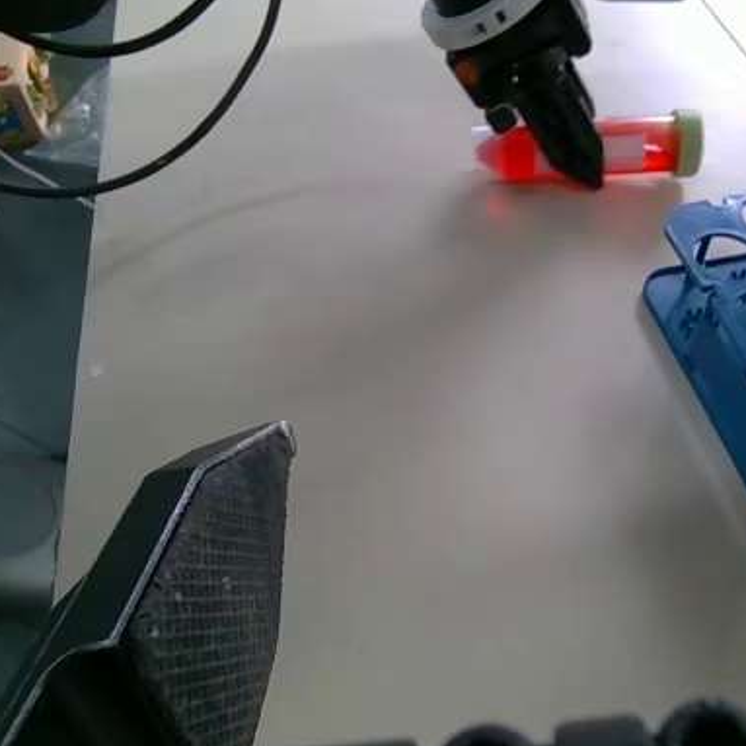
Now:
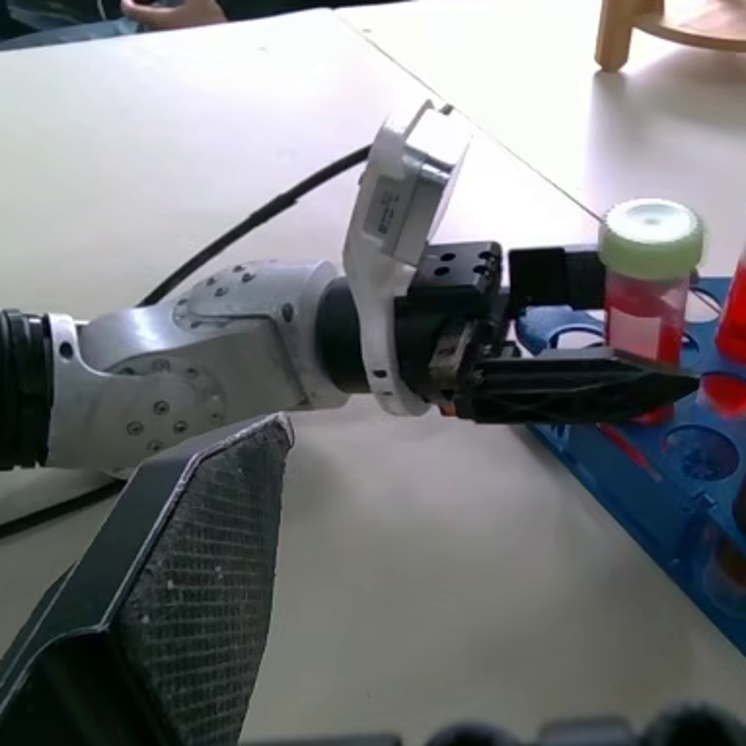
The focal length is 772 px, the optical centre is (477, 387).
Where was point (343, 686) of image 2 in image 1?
[417, 521]
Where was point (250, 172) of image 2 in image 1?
hidden
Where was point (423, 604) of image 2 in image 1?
[507, 469]
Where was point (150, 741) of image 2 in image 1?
on the gripper
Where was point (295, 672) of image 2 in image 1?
[378, 498]
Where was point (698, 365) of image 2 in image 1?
out of view
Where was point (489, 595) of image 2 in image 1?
[571, 475]
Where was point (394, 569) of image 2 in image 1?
[488, 430]
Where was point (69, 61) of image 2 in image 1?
out of view
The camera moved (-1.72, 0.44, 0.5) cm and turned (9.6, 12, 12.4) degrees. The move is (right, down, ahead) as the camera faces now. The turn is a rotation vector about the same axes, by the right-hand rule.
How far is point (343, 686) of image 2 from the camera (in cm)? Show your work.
Same point in image 1: (417, 521)
Lens distortion: small
Corrected for the turn = (417, 521) rotated by (-9.6, -12, -12.4) degrees = (291, 696)
Shift in x = 291 - 343 = -52 px
Pixels from centre = 291 - 477 = -186 px
Depth = (focal length × move right - pixels from centre × move ahead) / shift = (772 × (-1.72) - (-186) × 0.5) / (-52) = (-1327.84 - (-93)) / (-52) = -1234.84 / (-52) = 23.7 cm
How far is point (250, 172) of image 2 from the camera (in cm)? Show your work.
Same point in image 1: hidden, so can't triangulate
Estimated depth ≈ 49.0 cm
